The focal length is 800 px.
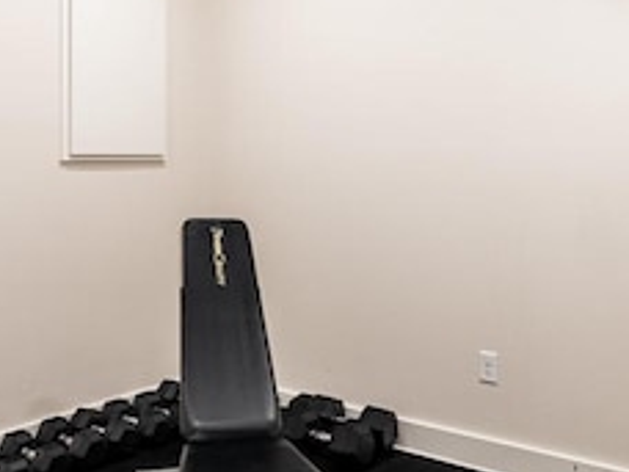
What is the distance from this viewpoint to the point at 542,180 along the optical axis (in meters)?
3.07

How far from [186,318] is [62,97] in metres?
1.30

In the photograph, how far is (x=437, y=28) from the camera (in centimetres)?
327

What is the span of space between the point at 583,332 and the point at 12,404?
2251mm

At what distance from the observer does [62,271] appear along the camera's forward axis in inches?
135

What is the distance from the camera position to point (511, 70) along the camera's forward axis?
310 centimetres

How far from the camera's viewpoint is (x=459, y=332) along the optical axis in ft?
11.0

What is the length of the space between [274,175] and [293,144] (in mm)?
188

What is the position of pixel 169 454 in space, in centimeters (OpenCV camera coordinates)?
(-62, 90, 342)

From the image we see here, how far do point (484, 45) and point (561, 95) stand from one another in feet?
1.23

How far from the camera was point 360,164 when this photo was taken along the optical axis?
3.55m

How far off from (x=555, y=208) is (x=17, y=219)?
2.13 m

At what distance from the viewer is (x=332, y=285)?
3706mm

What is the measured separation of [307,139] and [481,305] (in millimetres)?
1088

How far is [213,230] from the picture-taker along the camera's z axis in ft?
9.16

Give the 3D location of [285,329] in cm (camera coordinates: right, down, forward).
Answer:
(-15, 44, 390)

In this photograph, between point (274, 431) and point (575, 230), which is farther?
point (575, 230)

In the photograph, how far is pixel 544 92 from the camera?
303cm

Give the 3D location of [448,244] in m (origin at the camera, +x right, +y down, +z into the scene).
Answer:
(0.54, 0.02, 3.33)
